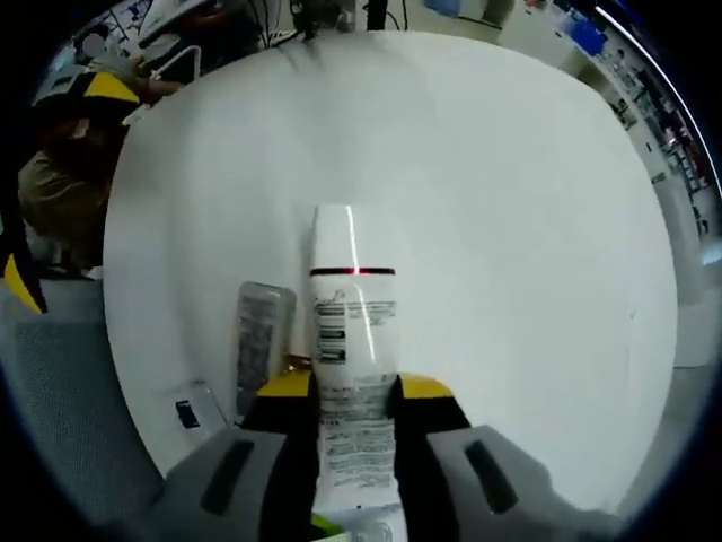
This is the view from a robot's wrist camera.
farthest of the spot at (537, 396) and the white tube at pixel (350, 328): spot at (537, 396)
the spot at (451, 173) camera distance (centimeters): 15.9
the white table at pixel (508, 225) distance to camera (centimeters): 15.4
the spot at (542, 392) camera depth (centimeters): 13.3
the spot at (304, 197) camera range (centimeters): 15.2
greater camera distance (the spot at (380, 120), the spot at (522, 360)): spot at (380, 120)
